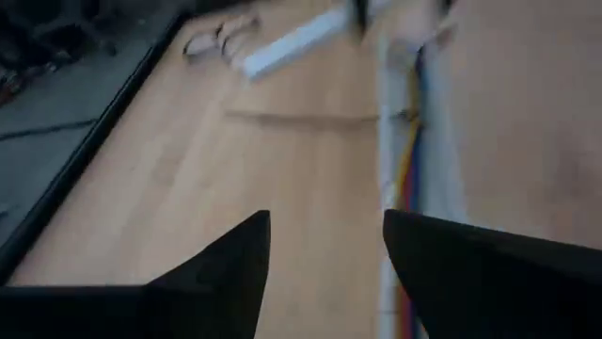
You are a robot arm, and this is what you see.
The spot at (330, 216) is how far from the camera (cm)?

Somewhere near 26.6 cm.

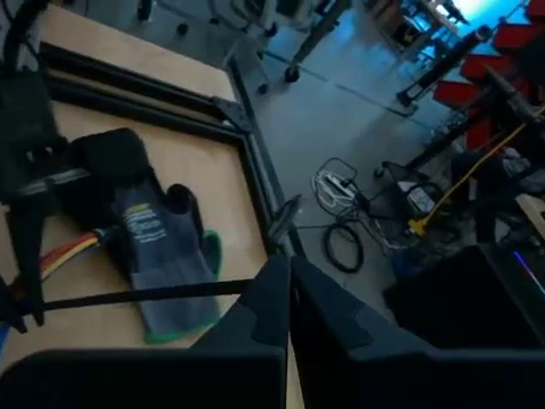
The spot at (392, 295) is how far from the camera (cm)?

Somewhere near 201.1 cm.

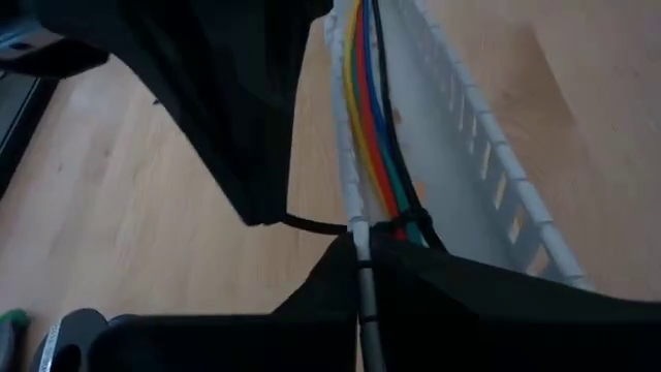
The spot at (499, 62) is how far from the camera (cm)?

Somewhere near 22.5 cm.

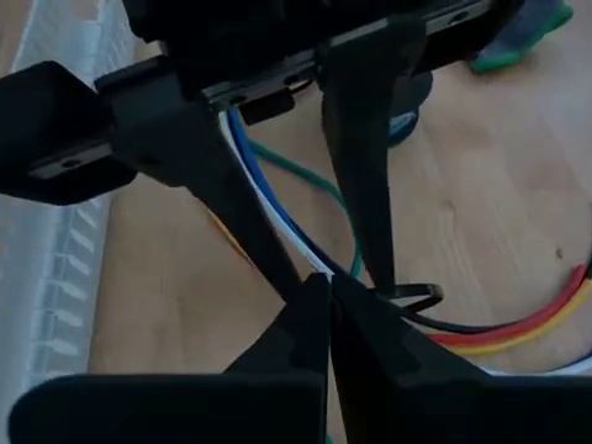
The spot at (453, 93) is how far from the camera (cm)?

Somewhere near 30.0 cm.

